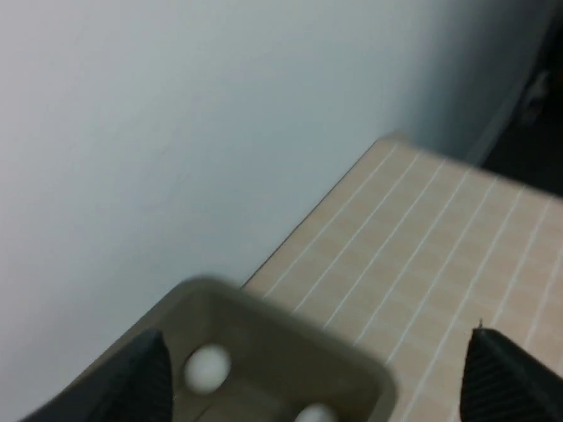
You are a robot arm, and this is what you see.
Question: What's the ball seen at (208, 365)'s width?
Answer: Close to 4.0 cm.

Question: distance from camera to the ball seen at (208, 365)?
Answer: The ball seen at (208, 365) sits about 54.2 cm away.

